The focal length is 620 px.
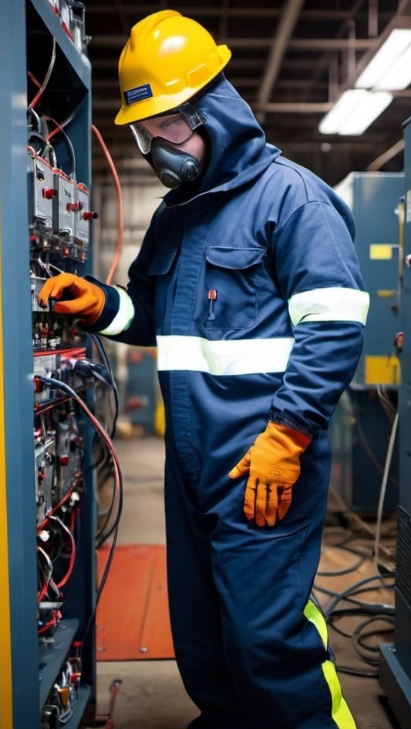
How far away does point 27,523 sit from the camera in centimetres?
120

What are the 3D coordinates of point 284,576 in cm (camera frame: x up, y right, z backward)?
(-48, 18, -141)

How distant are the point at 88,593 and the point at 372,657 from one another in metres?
1.11

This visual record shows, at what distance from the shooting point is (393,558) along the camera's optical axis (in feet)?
10.2

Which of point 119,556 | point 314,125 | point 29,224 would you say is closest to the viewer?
point 29,224

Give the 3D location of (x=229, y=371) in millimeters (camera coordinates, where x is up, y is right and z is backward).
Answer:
(-16, 56, -1458)

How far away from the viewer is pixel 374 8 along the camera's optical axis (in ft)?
12.5

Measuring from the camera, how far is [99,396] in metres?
4.78

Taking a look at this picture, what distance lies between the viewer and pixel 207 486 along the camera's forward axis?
4.87ft

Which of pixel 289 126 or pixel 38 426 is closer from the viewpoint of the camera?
pixel 38 426

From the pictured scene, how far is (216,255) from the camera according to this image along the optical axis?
4.85ft

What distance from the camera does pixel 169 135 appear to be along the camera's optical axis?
1.49 metres

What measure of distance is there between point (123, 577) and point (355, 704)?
131 cm

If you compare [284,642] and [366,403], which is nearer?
[284,642]

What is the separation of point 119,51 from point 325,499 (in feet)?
14.7

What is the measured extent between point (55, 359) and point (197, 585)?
697 millimetres

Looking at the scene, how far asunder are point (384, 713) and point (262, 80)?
4680 mm

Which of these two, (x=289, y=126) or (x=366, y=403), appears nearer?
(x=366, y=403)

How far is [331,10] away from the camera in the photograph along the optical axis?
13.9 ft

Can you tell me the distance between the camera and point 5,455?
1.17m

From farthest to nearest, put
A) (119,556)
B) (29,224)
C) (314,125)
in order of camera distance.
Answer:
1. (314,125)
2. (119,556)
3. (29,224)

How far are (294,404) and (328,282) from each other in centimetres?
28

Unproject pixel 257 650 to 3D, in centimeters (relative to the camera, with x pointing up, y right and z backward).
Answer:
(-64, 11, -140)
